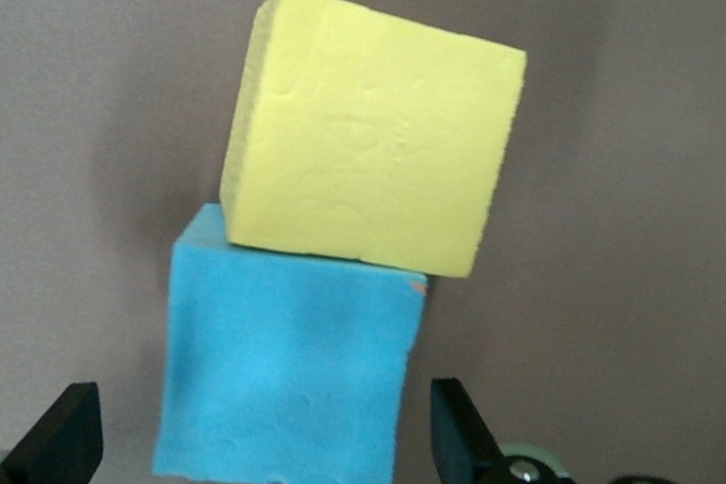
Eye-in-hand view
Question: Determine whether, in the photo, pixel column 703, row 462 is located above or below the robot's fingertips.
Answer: Below

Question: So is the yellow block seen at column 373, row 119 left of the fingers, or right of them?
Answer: Right

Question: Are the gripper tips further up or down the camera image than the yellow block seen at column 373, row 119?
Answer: Down

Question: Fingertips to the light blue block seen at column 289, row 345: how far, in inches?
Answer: 1.4 in

